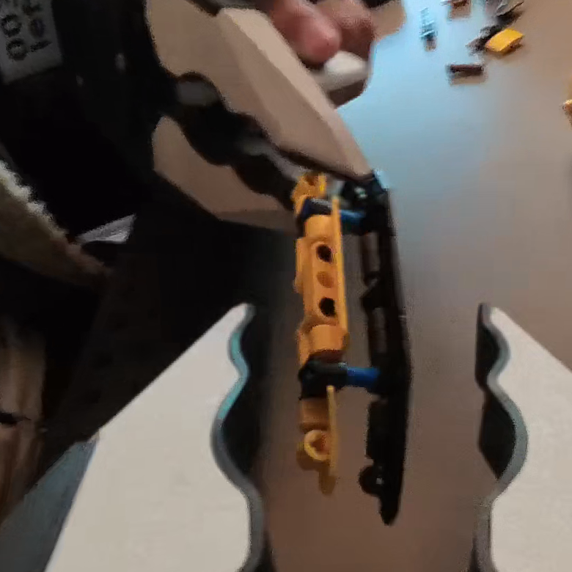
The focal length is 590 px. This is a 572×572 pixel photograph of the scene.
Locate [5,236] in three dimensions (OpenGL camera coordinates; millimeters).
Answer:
(-136, 20, -327)

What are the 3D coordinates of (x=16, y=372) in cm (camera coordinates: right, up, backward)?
(-13.9, -5.0, -33.6)

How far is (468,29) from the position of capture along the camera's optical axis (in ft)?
1.31

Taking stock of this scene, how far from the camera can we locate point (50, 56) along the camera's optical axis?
26.9cm

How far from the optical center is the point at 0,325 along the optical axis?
14.52 inches

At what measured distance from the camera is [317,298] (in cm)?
13.7

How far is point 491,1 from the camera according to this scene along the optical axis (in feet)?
1.36

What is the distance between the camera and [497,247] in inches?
9.99

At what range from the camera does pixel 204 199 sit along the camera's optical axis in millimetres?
224

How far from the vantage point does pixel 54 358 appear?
37.4 cm

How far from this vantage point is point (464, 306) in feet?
0.78
